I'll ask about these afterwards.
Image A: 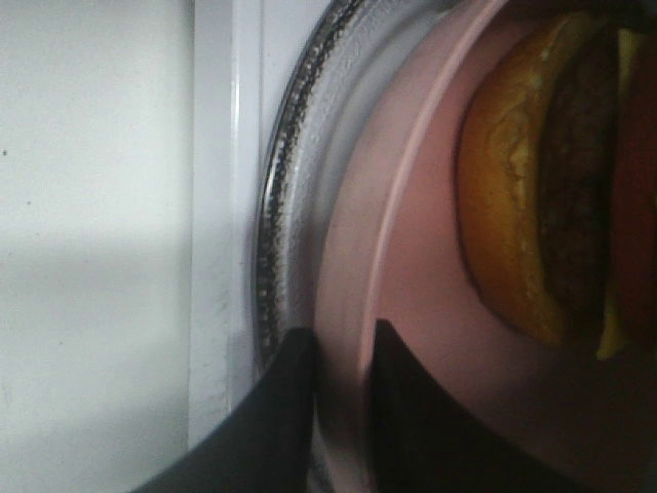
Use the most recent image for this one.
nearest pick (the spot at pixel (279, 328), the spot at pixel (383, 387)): The spot at pixel (383, 387).
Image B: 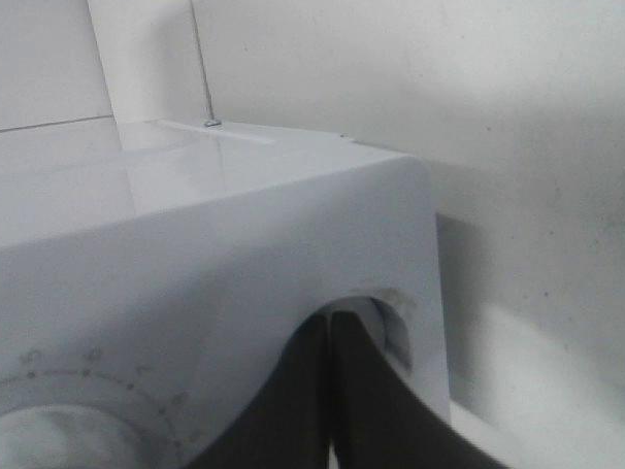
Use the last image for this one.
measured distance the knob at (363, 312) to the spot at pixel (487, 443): 6.1 centimeters.
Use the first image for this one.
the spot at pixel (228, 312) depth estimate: 13.7 centimeters.
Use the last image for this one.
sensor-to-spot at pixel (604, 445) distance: 11.0 centimeters.
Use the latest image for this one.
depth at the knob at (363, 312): 11.8 centimeters.
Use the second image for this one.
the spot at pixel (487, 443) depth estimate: 14.6 centimeters.
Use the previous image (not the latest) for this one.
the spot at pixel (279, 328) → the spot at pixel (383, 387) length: 5.6 centimeters.
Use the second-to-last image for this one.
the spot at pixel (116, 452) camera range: 16.8 centimeters.
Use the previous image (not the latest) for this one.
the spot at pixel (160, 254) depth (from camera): 17.0 centimeters.
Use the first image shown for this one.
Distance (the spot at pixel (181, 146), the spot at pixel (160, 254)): 3.6 centimeters.
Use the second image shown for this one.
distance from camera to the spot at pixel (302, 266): 10.6 centimeters.
